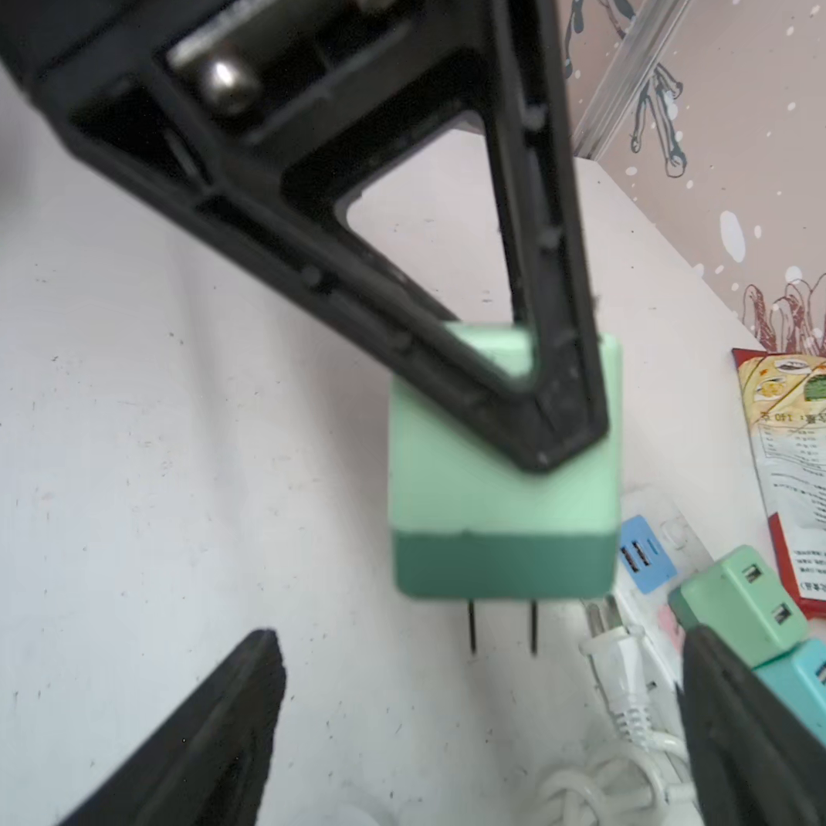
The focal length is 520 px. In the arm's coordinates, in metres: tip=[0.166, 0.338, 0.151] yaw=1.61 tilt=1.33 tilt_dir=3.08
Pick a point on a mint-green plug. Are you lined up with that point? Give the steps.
Mint-green plug: at (490, 510)
Where the gripper would land if lowered straight down: (477, 651)
Gap right in the image ≈ -0.009 m, after correcting for the viewing angle (in raw pixels, the point is right of the landing spot)
Gap up in the image ≈ 0.011 m
Image right, in the arm's axes = (cos(yaw), sin(yaw)) = (cos(1.61), sin(1.61)) = (-0.039, 0.999)
Image up, in the arm's axes = (-sin(yaw), cos(yaw)) = (-0.999, -0.039)
Move = gap right × image right + gap up × image up = -0.009 × (-0.039, 0.999) + 0.011 × (-0.999, -0.039) = (-0.011, -0.009) m
Goal = tip + move = (0.166, 0.338) + (-0.011, -0.009) = (0.155, 0.329) m
Distance to move = √((-0.011)² + (-0.009)²) = 0.014 m
Lined up (within 0.02 m)? 0.014 < 0.02, so yes
